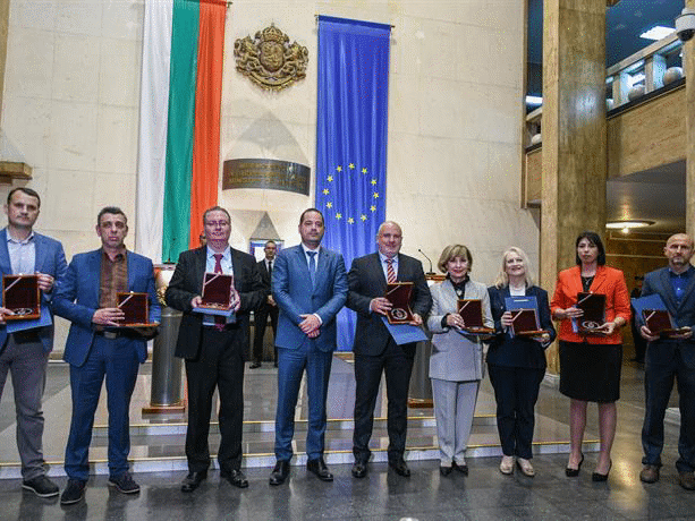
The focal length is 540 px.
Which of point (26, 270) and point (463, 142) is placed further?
point (463, 142)

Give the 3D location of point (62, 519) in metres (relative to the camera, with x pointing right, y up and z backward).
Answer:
(-1.45, -1.32, -2.76)

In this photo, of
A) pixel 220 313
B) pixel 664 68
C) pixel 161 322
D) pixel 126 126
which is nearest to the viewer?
pixel 220 313

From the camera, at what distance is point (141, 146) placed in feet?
26.2

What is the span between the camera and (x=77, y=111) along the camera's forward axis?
7.93 metres

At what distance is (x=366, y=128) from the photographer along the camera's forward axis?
876cm

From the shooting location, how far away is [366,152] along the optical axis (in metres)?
8.77

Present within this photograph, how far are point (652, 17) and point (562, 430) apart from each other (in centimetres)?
854

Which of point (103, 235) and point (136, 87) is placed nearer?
point (103, 235)

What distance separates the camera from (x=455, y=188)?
9240 mm

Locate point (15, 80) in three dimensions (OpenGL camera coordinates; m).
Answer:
(-4.75, 2.57, -7.72)

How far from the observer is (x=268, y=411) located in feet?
15.7

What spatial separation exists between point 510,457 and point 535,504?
55 centimetres

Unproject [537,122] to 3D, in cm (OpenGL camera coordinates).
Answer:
(332, 240, -949)

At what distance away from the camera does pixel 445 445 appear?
3628 mm

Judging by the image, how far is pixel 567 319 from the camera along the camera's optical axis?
3563 millimetres

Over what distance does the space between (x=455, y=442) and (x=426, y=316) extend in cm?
88

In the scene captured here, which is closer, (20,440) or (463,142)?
(20,440)

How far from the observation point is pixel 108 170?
801 cm

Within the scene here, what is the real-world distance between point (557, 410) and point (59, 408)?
4.84 m

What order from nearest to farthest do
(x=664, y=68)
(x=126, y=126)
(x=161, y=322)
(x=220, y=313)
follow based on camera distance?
(x=220, y=313)
(x=161, y=322)
(x=664, y=68)
(x=126, y=126)

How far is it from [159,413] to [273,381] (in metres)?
1.86

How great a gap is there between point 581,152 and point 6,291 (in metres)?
6.78
